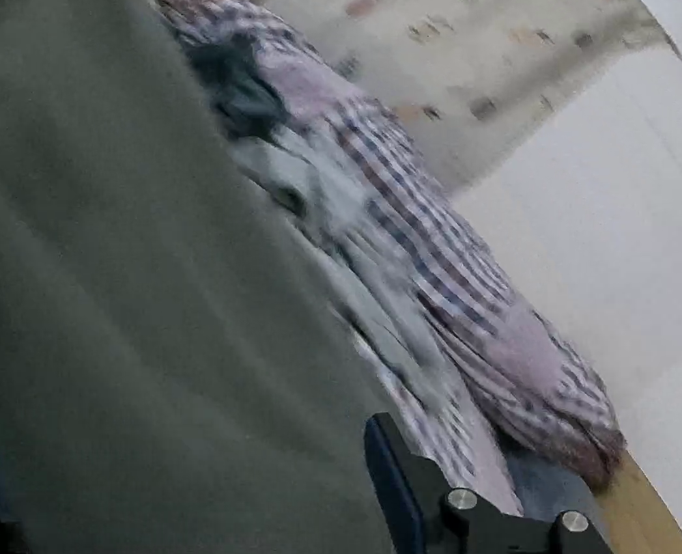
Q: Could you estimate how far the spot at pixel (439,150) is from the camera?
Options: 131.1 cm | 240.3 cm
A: 131.1 cm
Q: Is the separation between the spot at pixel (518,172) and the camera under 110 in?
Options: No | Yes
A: Yes
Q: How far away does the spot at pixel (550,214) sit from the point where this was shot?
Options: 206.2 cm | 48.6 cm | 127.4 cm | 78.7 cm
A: 127.4 cm
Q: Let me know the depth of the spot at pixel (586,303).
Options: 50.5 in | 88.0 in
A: 50.5 in
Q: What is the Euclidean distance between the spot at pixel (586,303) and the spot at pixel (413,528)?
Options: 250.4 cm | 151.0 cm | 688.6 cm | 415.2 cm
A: 151.0 cm
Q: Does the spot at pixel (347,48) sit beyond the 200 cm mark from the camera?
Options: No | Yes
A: No
